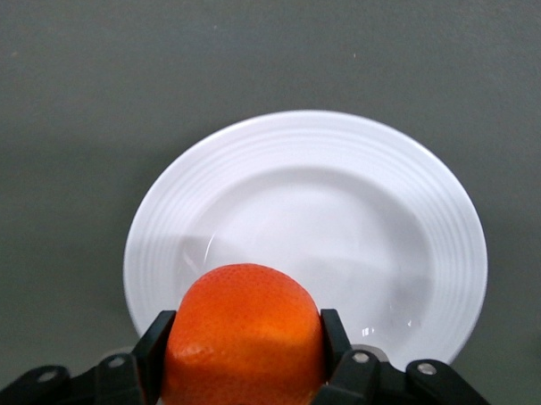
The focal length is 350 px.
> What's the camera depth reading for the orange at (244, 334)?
About 118mm.
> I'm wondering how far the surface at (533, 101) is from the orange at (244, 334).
About 214mm.
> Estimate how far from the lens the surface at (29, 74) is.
About 207mm.
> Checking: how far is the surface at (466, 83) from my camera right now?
About 202mm.
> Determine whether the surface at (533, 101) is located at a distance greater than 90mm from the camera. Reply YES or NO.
YES.
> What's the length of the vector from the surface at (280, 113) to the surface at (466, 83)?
About 114mm.
